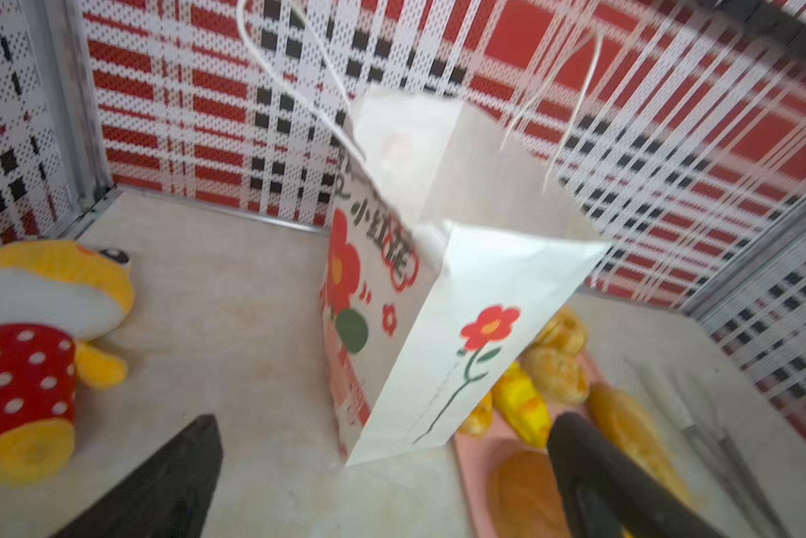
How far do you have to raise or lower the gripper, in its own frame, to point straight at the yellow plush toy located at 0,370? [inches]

4 in down.

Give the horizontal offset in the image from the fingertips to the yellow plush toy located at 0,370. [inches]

11 in left.

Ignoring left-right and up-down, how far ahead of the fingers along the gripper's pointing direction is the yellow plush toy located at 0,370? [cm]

Approx. 12 cm.

